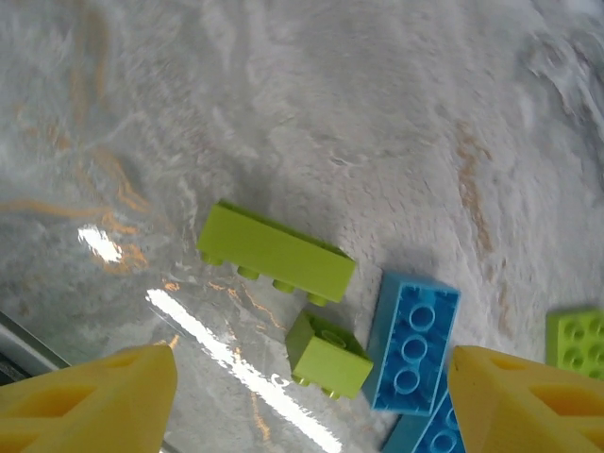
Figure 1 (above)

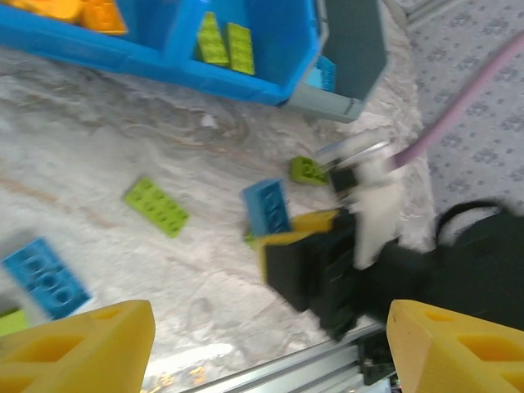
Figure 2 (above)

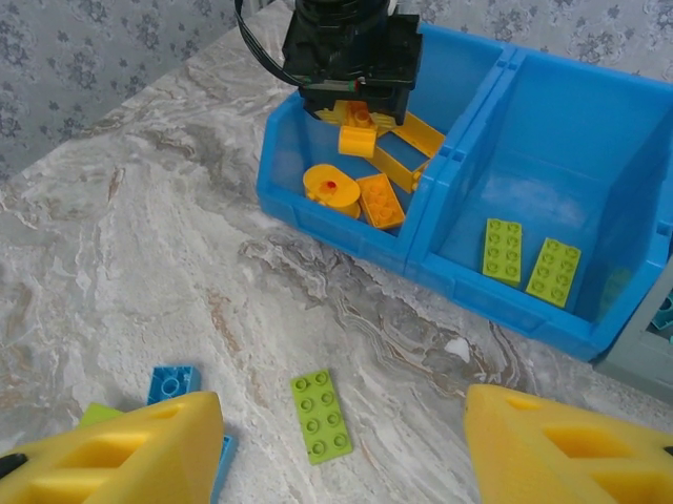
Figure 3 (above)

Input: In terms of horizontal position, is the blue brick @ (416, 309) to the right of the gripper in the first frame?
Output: Yes
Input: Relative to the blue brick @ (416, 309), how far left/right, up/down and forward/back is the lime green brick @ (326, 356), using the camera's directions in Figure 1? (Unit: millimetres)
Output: 45 mm left, then 16 mm down, then 19 mm back
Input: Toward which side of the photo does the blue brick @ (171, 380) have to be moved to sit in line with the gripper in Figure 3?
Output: Right
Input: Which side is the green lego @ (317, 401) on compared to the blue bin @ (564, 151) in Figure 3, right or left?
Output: Left
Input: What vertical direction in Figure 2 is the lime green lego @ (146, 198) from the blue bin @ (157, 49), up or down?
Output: Down
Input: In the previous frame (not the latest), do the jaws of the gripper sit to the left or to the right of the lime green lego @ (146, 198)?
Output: Right
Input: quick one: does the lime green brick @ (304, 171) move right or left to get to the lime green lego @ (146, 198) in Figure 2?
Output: Left
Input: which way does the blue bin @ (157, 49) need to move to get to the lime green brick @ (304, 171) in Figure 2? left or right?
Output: Right
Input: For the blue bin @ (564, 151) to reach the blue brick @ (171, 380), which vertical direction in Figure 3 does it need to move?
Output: Down
